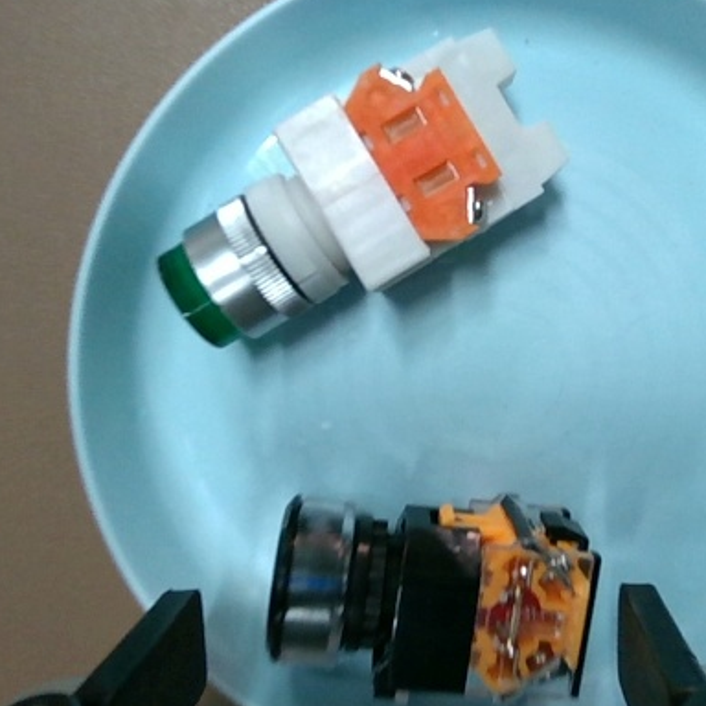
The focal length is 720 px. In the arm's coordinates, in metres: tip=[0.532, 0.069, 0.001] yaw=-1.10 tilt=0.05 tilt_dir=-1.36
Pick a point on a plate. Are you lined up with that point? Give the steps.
Plate: pixel (436, 410)
Going straight down, the gripper lands at: (415, 604)
Gap right in the picture ≈ 0.006 m
Gap up in the picture ≈ 0.044 m
Picture right, in the arm's axes = (cos(yaw), sin(yaw)) = (cos(-1.10), sin(-1.10)) = (0.454, -0.891)
Picture up, in the arm's axes = (-sin(yaw), cos(yaw)) = (0.891, 0.454)
Move = gap right × picture right + gap up × picture up = 0.006 × (0.454, -0.891) + 0.044 × (0.891, 0.454) = (0.042, 0.015) m
Target = tip + move = (0.532, 0.069) + (0.042, 0.015) = (0.574, 0.084) m
Length of the move = √(0.042² + 0.015²) = 0.045 m
Lined up (within 0.02 m)? 0.045 ≥ 0.02, so no
